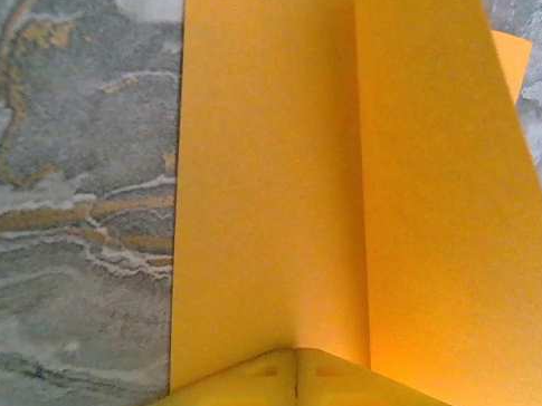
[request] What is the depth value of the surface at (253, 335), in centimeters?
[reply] I'd estimate 8.1 cm.
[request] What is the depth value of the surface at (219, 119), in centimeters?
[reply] I'd estimate 6.4 cm.
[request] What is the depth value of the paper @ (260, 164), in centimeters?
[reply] I'd estimate 7.1 cm.
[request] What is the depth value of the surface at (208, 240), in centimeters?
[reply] I'd estimate 6.9 cm.
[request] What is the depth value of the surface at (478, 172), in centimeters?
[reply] I'd estimate 6.4 cm.
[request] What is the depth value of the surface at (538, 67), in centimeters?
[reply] I'd estimate 12.9 cm.
